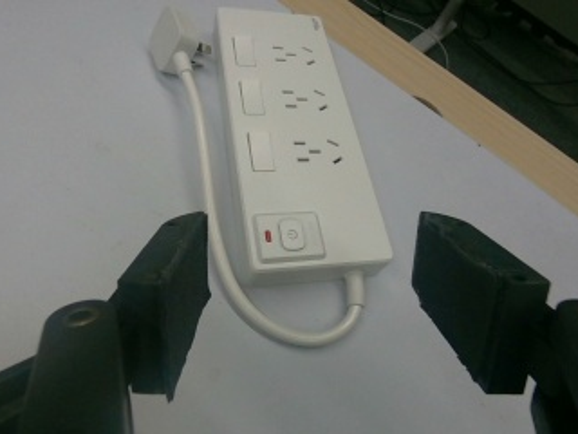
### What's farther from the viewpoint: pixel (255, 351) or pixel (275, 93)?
pixel (275, 93)

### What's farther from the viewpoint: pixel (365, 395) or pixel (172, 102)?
pixel (172, 102)

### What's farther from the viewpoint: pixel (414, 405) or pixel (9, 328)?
pixel (414, 405)

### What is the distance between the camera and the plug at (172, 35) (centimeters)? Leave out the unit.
26.3

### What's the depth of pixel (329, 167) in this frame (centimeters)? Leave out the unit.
24.9

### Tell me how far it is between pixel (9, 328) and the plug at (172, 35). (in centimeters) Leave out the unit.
20.2

